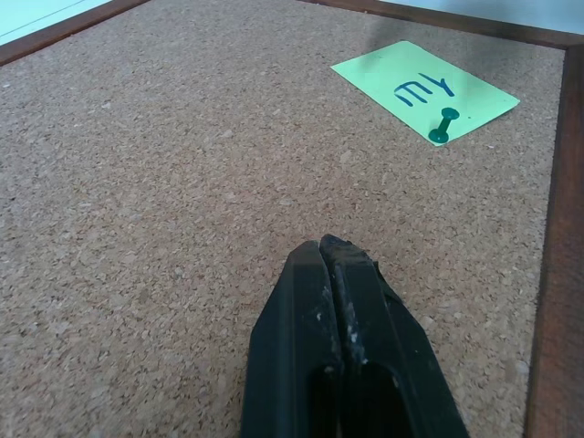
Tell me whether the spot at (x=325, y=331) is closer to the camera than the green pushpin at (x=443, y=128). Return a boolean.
True

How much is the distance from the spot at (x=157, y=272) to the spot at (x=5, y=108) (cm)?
Somewhere around 12.8 cm.

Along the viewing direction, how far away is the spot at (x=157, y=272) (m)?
0.104 m, roughly.

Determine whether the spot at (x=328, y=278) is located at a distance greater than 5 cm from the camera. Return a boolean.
True

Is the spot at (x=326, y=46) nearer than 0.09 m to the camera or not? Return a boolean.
False

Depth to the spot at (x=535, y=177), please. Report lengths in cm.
I'd say 12.8 cm.

